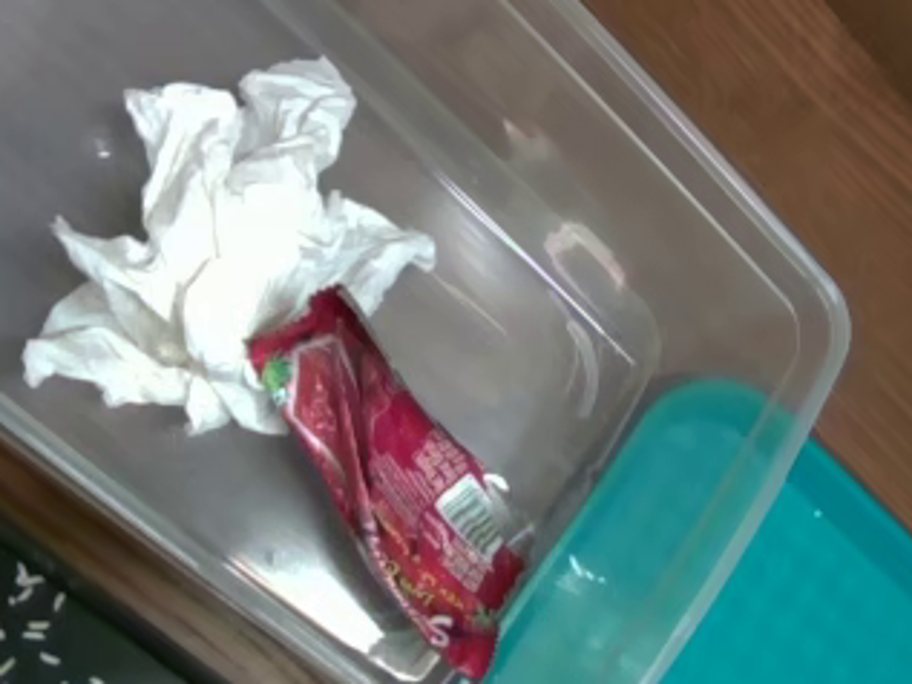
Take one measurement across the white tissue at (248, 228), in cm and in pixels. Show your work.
Real size ≈ 12.4 cm
Edges: (190, 425), (299, 61)
Apparent size = √((299 − 190)² + (425 − 61)²) = 380 px
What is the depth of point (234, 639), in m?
0.320
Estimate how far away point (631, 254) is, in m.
0.350
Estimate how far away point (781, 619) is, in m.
0.402
